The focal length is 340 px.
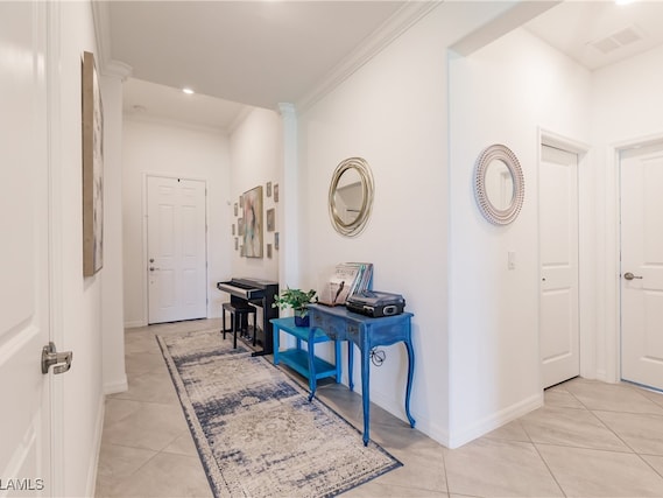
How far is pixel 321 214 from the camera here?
3224mm

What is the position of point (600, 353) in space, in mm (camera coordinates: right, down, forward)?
(2369, 922, 2939)

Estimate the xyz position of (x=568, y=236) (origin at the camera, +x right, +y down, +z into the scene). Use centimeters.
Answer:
(207, -11, 293)

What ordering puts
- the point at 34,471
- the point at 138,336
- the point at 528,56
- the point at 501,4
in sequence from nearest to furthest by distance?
the point at 34,471 < the point at 501,4 < the point at 528,56 < the point at 138,336

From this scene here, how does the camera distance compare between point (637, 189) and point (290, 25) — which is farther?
point (637, 189)

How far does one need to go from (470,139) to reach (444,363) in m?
1.36

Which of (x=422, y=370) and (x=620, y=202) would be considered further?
(x=620, y=202)

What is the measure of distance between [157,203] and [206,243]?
929 mm

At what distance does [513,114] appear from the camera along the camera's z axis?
2.31 meters

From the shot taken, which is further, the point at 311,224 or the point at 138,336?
the point at 138,336

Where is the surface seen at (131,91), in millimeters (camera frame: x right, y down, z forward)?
(-2498, -1962, 4243)

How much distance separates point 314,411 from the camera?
7.93 ft

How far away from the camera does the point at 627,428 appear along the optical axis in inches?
84.4

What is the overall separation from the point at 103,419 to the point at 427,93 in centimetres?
301

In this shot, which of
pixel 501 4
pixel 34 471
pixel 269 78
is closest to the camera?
pixel 34 471

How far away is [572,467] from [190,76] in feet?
12.5

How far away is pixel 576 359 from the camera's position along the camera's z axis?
2992mm

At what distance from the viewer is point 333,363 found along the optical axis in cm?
310

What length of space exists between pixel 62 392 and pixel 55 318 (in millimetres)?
251

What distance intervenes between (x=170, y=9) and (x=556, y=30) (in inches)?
106

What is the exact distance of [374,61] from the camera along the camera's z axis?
8.25 ft

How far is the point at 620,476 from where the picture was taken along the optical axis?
170cm

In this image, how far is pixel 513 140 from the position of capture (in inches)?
91.1
